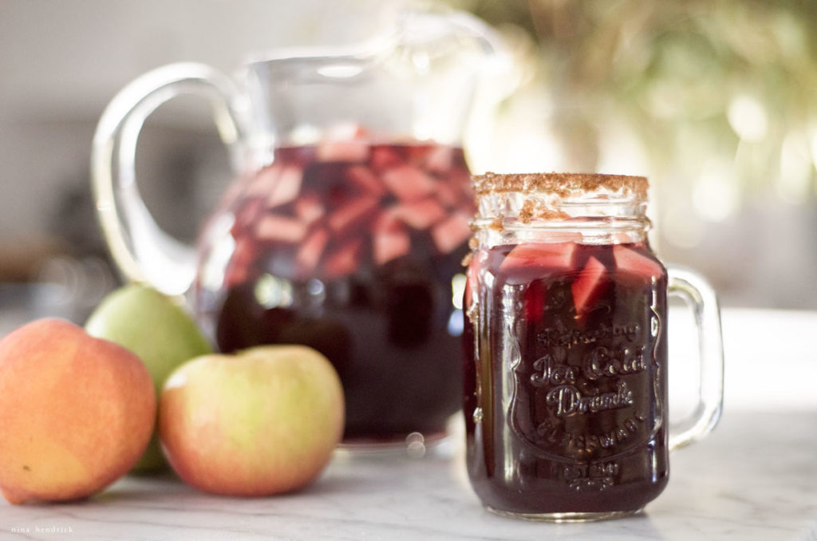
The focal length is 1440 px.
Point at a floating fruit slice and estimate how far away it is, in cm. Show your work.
Position in the image: (537, 261)
Edges: (499, 270), (574, 250)
Size in the image = sqrt((574 - 499)^2 + (270 - 250)^2) = 78 px
Physical size: about 3.0 cm
Distance from the camera = focal length * physical size / size in the image = 1440 * 3.0 / 78 = 55.4 cm
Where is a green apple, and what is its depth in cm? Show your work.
Position in the image: (148, 341)
Edges: (137, 283), (165, 467)
Size in the image = sqrt((165 - 137)^2 + (467 - 283)^2) = 186 px
Physical size: about 8.6 cm
Distance from the camera = focal length * physical size / size in the image = 1440 * 8.6 / 186 = 66.6 cm
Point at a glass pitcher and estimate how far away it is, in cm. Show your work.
Position in the image: (325, 211)
Edges: (259, 57), (426, 436)
Size in the image = sqrt((426 - 259)^2 + (436 - 57)^2) = 414 px
Physical size: about 19.9 cm
Distance from the camera = focal length * physical size / size in the image = 1440 * 19.9 / 414 = 69.2 cm
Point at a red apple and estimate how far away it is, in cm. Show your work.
Position in the image: (251, 419)
Edges: (160, 437), (343, 403)
Size in the image = sqrt((343 - 160)^2 + (437 - 403)^2) = 186 px
Physical size: about 7.9 cm
Distance from the camera = focal length * physical size / size in the image = 1440 * 7.9 / 186 = 61.2 cm
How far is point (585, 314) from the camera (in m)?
0.552
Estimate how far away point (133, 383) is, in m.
0.604
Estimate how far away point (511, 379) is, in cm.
55.7
